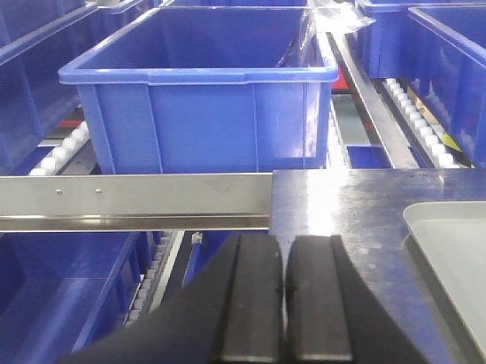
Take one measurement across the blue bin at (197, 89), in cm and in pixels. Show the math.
Actual size: about 32.1 cm
Edges: (79, 91), (330, 88)
Apparent size = sqrt((330 - 79)^2 + (91 - 88)^2) = 251 px
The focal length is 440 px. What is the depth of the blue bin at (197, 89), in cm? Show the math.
Distance = focal length * actual size / apparent size = 440 * 32.1 / 251 = 56.3 cm
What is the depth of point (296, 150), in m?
0.60
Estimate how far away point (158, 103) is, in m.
0.57
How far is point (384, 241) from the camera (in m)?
0.41
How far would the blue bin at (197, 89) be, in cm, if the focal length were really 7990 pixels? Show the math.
Distance = focal length * actual size / apparent size = 7990 * 32.1 / 251 = 1021.8 cm
